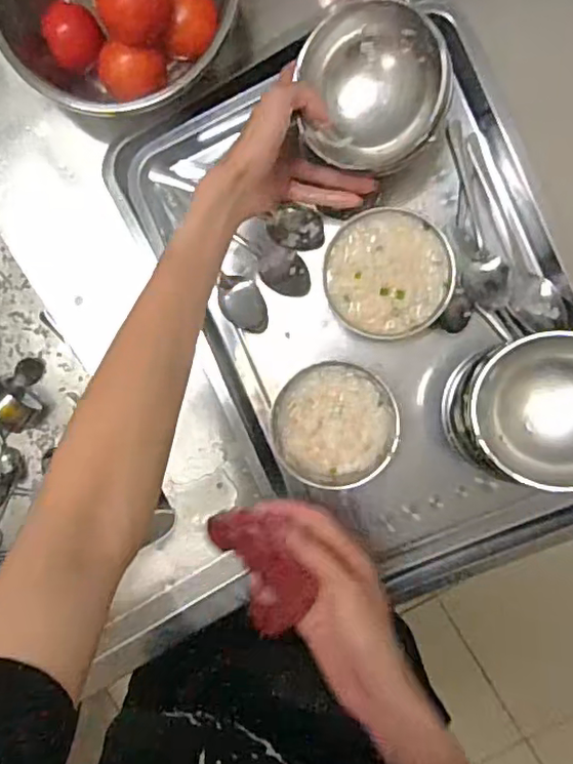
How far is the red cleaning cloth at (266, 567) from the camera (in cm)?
45.8
